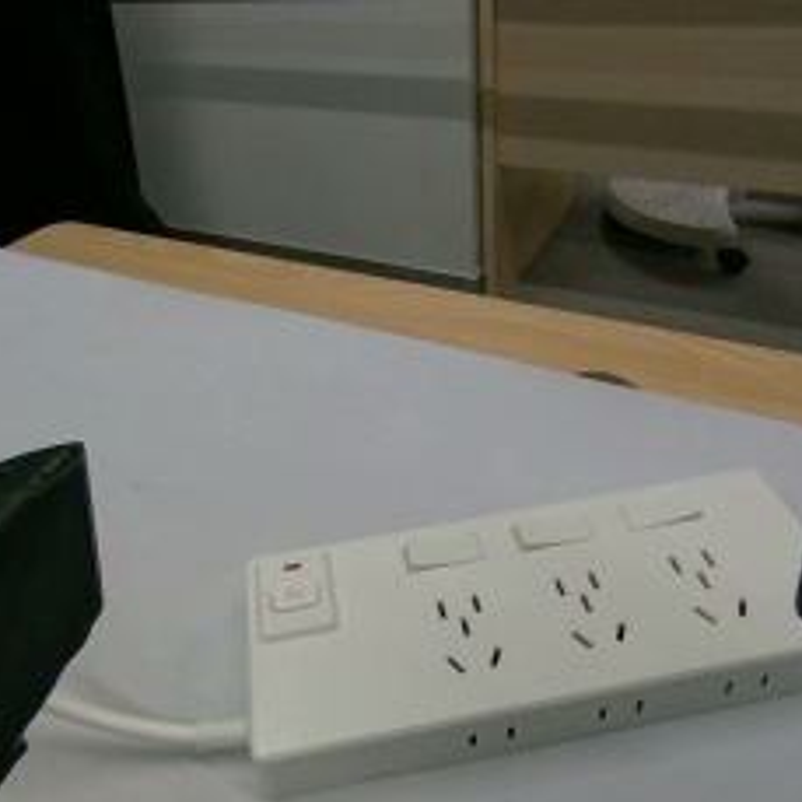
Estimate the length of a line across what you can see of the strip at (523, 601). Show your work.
Actual span: about 8.7 cm
Edge pixels: (507, 511), (549, 739)
Span in the image = sqrt((549 - 507)^2 + (739 - 511)^2) = 232 px
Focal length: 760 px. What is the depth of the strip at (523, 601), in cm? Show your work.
Distance = focal length * actual span / span in the image = 760 * 8.7 / 232 = 28.5 cm
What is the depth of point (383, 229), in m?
1.69
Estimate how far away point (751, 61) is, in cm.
121.6
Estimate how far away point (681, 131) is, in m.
1.33
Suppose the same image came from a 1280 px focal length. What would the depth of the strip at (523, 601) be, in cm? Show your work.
Distance = focal length * actual span / span in the image = 1280 * 8.7 / 232 = 48.0 cm
